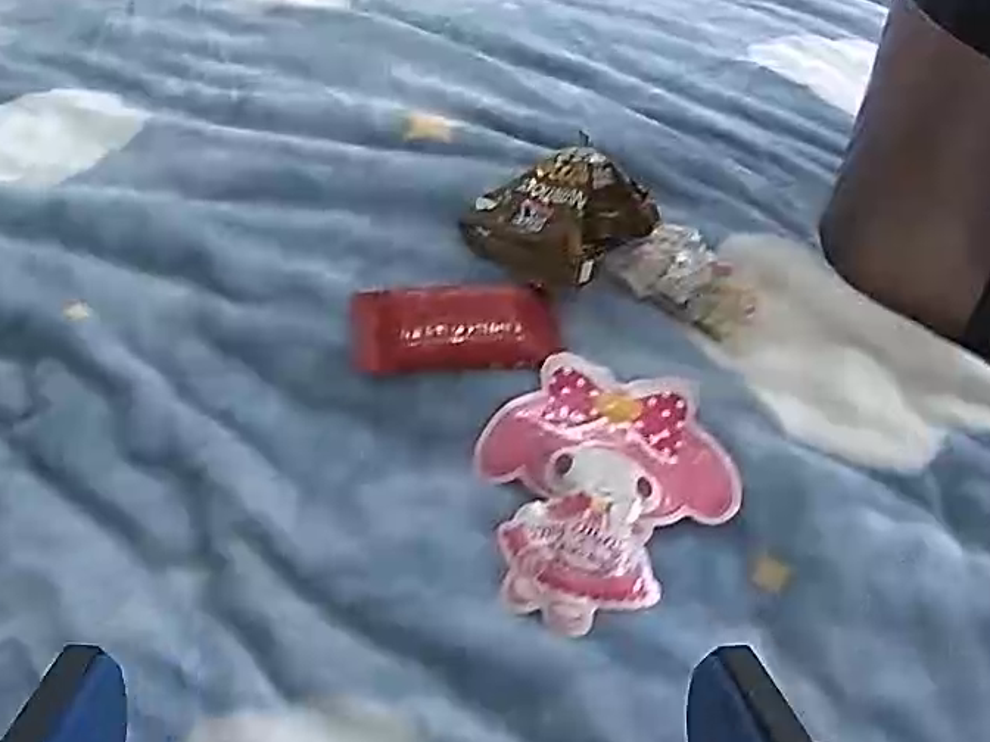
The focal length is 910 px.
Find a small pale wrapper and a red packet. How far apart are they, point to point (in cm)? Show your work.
Small pale wrapper: at (682, 278), depth ≈ 39.2 cm
Red packet: at (457, 327), depth ≈ 38.1 cm
Offset across the image ≈ 10.6 cm
Depth offset = 39.2 - 38.1 = 1.1 cm
Total distance = √(offset across the image² + depth offset²) = √(10.6² + 1.1²) = 10.7 cm
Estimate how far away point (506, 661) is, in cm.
30.4
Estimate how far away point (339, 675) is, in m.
0.303
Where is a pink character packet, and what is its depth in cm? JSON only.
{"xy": [601, 492], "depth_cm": 33.1}
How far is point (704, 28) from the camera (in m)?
0.584
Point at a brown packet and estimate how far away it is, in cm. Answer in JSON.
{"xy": [560, 212], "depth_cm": 39.6}
